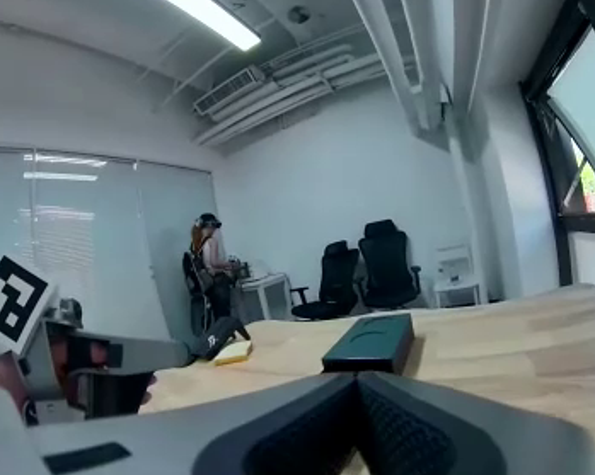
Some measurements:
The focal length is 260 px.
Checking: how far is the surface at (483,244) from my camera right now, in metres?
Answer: 2.085 metres.
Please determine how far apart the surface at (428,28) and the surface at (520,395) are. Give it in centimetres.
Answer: 149.5 centimetres.
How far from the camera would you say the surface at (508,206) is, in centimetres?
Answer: 123.9 centimetres.
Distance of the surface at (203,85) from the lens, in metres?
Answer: 3.202 metres.
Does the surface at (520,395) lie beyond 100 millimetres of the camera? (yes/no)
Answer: Yes.
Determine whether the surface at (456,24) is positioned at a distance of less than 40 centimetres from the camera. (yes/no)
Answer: No.
